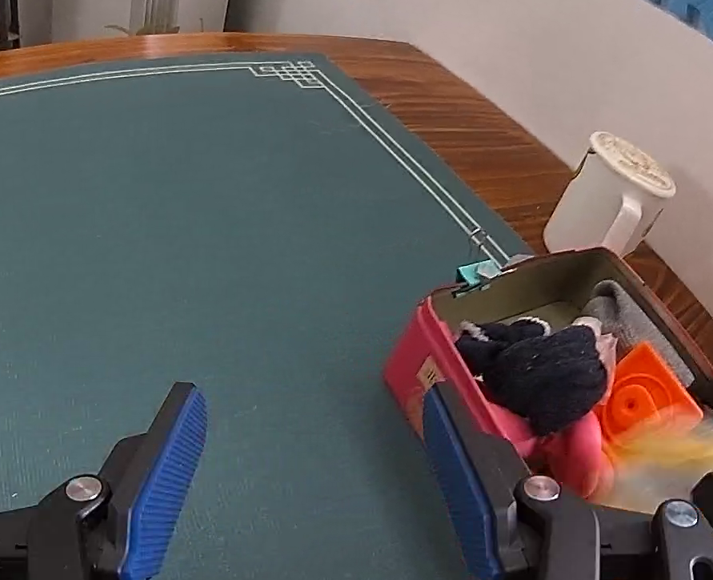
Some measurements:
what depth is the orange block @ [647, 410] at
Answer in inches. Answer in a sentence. From the viewpoint of this photo, the orange block @ [647, 410] is 8.2 inches away.
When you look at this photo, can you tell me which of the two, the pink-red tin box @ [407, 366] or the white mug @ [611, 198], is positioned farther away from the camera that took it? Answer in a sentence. Of the two, the pink-red tin box @ [407, 366] and the white mug @ [611, 198], the farther is the white mug.
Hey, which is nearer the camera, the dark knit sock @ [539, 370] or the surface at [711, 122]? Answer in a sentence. In the depth comparison of the dark knit sock @ [539, 370] and the surface at [711, 122], the closer one is the dark knit sock @ [539, 370].
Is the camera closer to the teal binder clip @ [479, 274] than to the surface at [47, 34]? yes
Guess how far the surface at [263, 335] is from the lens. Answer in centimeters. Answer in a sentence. The camera sees the surface at [263, 335] at a depth of 26.2 centimeters.
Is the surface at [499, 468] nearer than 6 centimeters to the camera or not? no
